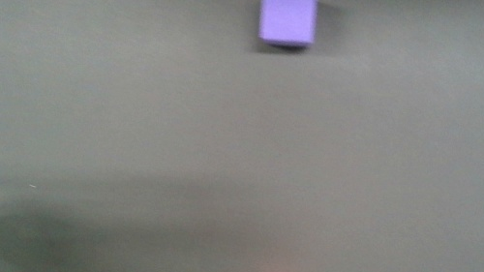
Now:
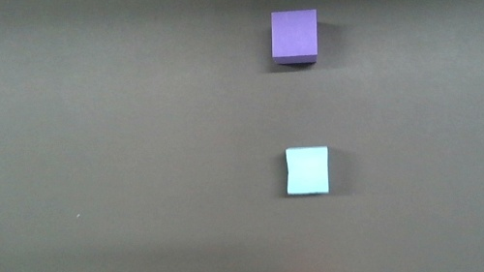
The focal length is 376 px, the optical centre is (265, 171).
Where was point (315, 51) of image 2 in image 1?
[308, 37]
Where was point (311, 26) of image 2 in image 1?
[307, 6]
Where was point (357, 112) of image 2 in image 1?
[347, 107]
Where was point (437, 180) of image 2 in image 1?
[420, 188]
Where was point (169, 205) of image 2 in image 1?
[134, 186]
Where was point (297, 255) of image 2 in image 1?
[267, 250]
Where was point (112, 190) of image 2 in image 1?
[72, 163]
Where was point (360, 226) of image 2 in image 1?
[335, 227]
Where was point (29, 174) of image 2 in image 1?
out of view
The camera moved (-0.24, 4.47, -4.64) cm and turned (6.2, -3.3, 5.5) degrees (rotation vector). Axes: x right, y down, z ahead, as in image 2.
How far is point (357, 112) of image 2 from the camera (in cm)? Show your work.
In image 1: (347, 107)
Lens distortion: small
Without the rotation = (347, 107) rotated by (-6.2, 3.3, -5.5) degrees = (364, 139)
Parallax in y = 139 - 112 = 27 px
Pixels from centre = 139 - 171 = -32 px
Depth = (focal length * move down - pixels from centre * move ahead) / parallax = (376 * 4.47 - (-32) * (-4.64)) / 27 = (1680.72 - 148.48) / 27 = 1532.24 / 27 = 56.7 cm
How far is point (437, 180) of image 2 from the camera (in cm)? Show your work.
In image 1: (420, 188)
Lens distortion: small
Without the rotation = (420, 188) rotated by (-6.2, 3.3, -5.5) degrees = (450, 213)
Parallax in y = 213 - 180 = 33 px
Pixels from centre = 213 - 171 = 42 px
Depth = (focal length * move down - pixels from centre * move ahead) / parallax = (376 * 4.47 - 42 * (-4.64)) / 33 = (1680.72 - (-194.88)) / 33 = 1875.6 / 33 = 56.8 cm
